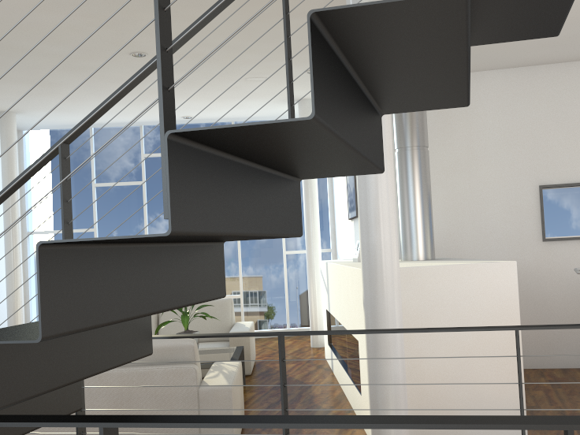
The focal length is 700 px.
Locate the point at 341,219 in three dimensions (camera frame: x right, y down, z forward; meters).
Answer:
(0.52, 0.02, 7.04)

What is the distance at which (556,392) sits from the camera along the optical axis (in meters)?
4.22

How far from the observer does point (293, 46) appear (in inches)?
198

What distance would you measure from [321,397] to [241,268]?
11.2 feet

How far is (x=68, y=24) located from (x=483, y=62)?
2.79 m

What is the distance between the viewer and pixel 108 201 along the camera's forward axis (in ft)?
25.4

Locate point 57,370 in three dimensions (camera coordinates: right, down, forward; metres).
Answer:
(-0.54, 0.36, 1.65)

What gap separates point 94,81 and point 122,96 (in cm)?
380

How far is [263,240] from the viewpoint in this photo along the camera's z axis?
7.78 meters

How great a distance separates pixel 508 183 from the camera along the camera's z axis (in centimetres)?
509

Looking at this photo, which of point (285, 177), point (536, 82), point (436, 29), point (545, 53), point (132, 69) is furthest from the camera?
point (132, 69)

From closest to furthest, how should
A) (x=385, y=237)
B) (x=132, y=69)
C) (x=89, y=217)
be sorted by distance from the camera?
(x=385, y=237), (x=132, y=69), (x=89, y=217)

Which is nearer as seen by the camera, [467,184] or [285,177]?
[285,177]

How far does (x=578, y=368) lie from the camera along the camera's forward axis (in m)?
4.92

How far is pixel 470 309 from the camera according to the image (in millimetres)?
3347

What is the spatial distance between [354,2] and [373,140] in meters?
1.12

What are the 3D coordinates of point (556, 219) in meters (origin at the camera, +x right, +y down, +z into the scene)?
(1.96, 0.01, 5.08)

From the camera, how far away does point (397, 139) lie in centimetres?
447

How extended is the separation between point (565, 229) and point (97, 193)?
4.94 meters

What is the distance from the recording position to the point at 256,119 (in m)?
7.72

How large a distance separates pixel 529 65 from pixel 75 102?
3.98 meters

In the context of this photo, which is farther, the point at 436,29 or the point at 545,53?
the point at 545,53

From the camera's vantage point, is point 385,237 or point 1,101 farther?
point 1,101
